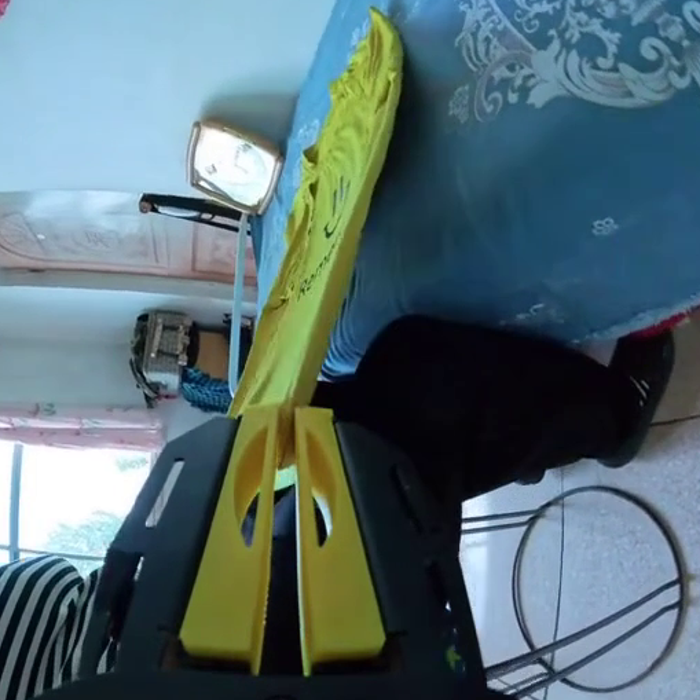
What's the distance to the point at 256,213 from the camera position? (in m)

1.792 m

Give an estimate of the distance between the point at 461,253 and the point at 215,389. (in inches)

124.1 in

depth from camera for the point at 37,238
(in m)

2.044 m

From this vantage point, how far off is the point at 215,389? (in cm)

327.3 cm

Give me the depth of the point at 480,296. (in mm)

475 mm

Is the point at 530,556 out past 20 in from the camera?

Yes

